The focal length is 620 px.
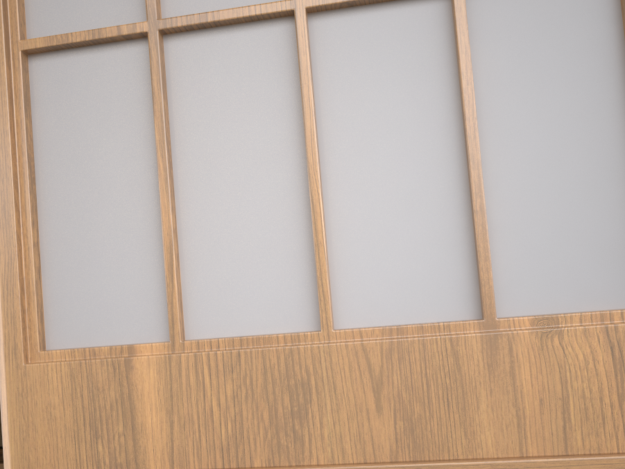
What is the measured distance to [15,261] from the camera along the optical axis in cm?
55

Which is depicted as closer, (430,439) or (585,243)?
(430,439)

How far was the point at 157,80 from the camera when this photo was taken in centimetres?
55

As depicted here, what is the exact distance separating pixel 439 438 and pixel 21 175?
1.42 feet

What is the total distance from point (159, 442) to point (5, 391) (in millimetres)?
149

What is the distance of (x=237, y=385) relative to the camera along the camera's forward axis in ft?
1.68

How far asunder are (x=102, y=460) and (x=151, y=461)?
0.04m

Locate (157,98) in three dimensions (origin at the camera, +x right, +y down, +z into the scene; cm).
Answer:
(-14, -12, 55)

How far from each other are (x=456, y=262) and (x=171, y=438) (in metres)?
3.30

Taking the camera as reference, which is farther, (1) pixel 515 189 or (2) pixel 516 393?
(1) pixel 515 189

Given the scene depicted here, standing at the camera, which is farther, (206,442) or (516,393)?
(206,442)

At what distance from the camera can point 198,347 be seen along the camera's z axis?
53 cm

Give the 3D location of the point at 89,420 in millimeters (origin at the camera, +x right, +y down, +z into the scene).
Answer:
(-193, 161, 528)

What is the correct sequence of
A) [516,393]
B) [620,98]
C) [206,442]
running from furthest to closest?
[620,98] → [206,442] → [516,393]

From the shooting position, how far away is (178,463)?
52 centimetres

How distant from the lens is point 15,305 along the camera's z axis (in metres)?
0.54

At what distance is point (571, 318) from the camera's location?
1.60 feet

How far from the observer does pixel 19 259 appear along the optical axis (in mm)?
551

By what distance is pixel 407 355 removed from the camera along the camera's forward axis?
495 mm

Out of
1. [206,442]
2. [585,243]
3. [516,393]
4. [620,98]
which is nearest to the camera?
[516,393]

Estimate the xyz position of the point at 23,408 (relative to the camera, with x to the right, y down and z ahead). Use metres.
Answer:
(-0.26, 0.15, 0.54)

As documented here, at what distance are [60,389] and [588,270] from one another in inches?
130

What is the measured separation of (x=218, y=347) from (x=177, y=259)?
87 mm
